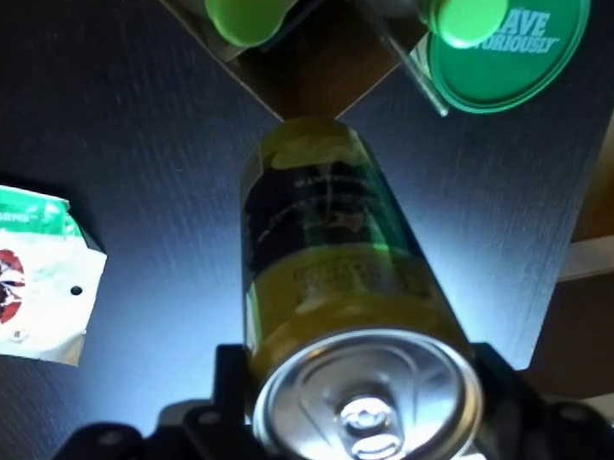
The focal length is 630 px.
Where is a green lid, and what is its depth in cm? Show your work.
Pixel: (459, 19)
Edges: (428, 21), (502, 21)
Apparent size = 502 - 428 = 74 px
True size ≈ 2.6 cm
Distance = focal length × true size / apparent size = 630 × 2.6 / 74 = 22.1 cm
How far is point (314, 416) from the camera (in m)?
0.150
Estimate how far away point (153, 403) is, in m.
0.577
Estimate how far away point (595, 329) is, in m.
1.450
